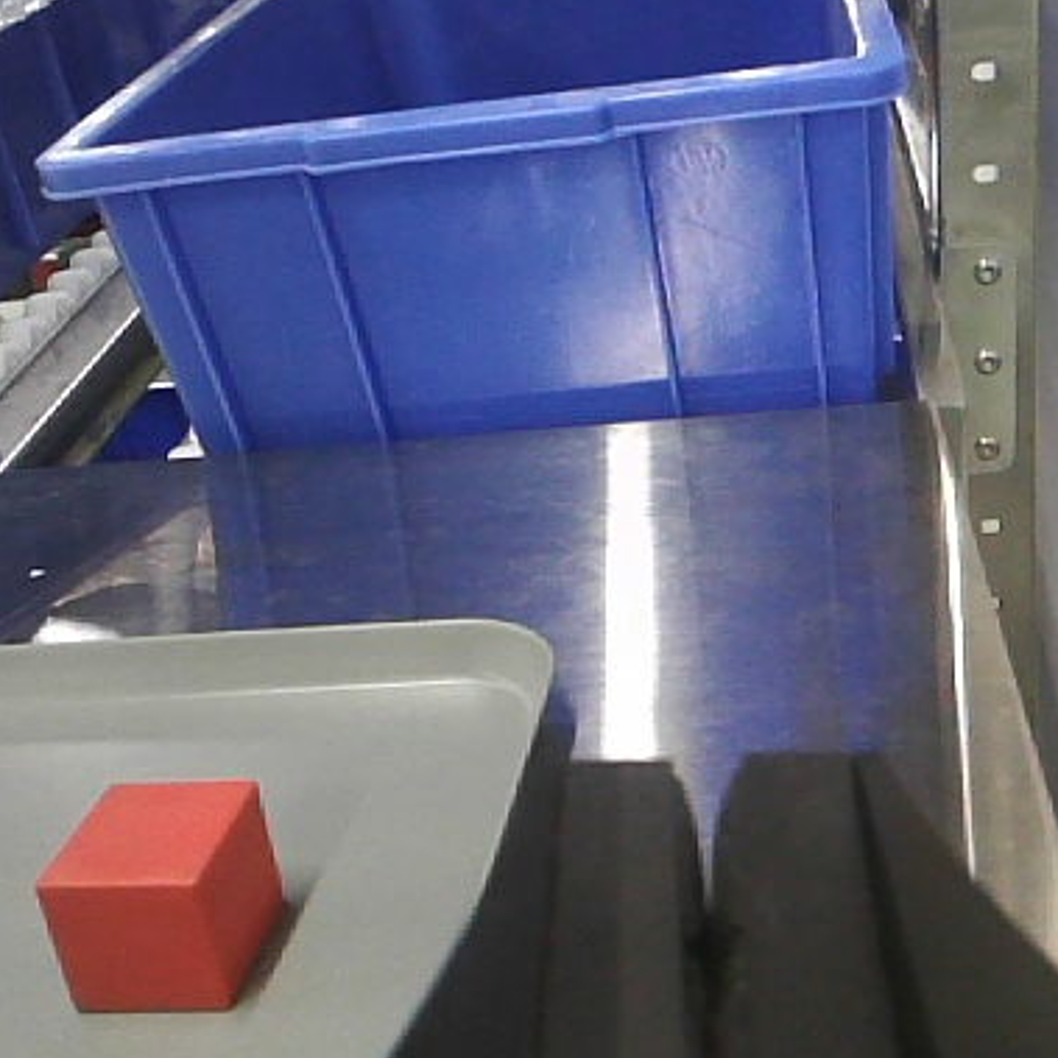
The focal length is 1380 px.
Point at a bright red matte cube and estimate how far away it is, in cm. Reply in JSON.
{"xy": [157, 894], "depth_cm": 30.7}
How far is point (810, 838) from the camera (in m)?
0.099
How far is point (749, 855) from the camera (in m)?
0.096
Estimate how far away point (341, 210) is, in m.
0.594
